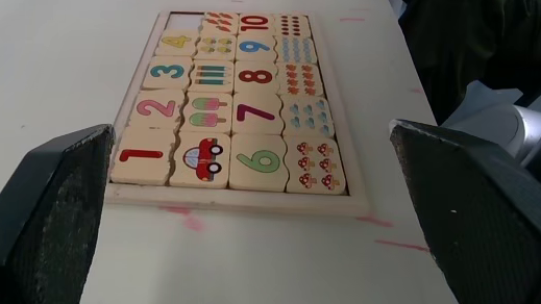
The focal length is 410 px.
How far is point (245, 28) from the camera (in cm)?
32.1
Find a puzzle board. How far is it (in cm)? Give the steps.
Location: (231, 120)
Opposite edges: (122, 105), (345, 116)
Apparent size = √((345 − 122)² + (116 − 105)²) = 223 px
Physical size ≈ 13.1 cm
Depth = focal length × physical size ÷ apparent size = 410 × 13.1 ÷ 223 = 24.1 cm
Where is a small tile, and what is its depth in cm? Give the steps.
Location: (313, 161)
Opposite edges: (286, 165), (341, 165)
Apparent size = 341 − 286 = 55 px
Physical size ≈ 2.8 cm
Depth = focal length × physical size ÷ apparent size = 410 × 2.8 ÷ 55 = 20.9 cm
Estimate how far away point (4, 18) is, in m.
0.339
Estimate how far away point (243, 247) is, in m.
0.172
